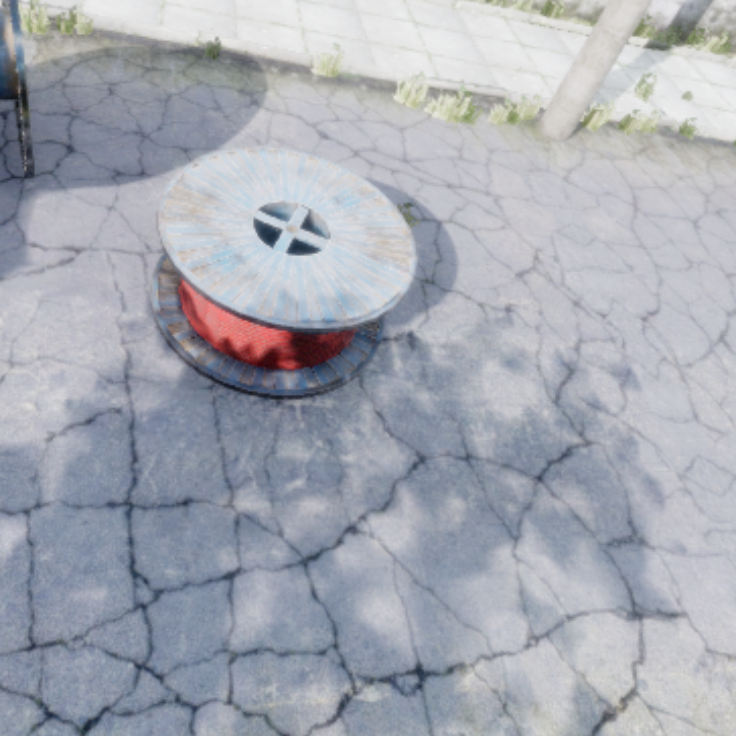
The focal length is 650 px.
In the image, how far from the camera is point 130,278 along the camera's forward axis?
536cm

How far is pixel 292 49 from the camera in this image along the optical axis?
28.0 ft

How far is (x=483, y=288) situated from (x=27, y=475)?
4483mm

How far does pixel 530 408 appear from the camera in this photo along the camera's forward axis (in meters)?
5.90

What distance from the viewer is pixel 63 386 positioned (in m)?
4.61

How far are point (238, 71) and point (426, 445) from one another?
5.45 metres

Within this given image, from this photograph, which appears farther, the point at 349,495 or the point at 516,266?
the point at 516,266

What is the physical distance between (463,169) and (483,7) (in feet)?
17.2

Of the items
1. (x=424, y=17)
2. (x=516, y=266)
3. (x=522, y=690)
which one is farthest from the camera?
(x=424, y=17)

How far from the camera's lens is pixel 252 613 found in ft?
13.7

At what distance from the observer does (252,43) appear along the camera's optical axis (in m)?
8.04

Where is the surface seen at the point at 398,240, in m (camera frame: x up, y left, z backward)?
(1.08, -0.24, -5.33)

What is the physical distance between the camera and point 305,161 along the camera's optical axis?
18.4ft

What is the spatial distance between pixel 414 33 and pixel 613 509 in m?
7.96

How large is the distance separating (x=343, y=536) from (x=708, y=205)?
24.6ft

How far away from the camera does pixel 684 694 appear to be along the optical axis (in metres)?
4.79

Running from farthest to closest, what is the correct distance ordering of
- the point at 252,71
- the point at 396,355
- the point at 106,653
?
the point at 252,71 > the point at 396,355 > the point at 106,653

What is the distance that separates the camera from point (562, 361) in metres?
6.39

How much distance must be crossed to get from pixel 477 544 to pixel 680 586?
5.33 ft

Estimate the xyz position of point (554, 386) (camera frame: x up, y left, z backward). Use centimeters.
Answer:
(-13, -168, -616)

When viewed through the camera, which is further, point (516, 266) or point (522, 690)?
point (516, 266)

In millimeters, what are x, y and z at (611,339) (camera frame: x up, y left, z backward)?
(329, -2440, -6804)

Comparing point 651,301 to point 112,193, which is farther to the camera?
point 651,301
